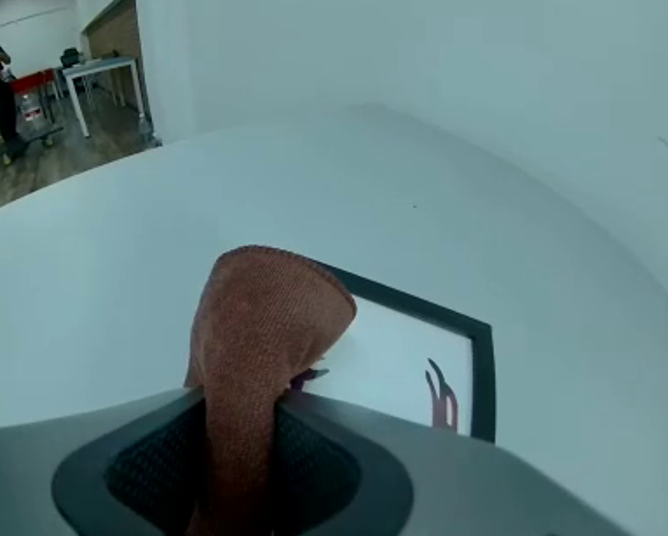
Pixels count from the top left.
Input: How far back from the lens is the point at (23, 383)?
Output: 7.6 cm
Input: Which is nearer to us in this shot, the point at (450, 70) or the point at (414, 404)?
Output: the point at (414, 404)
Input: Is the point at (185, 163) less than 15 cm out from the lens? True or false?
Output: false
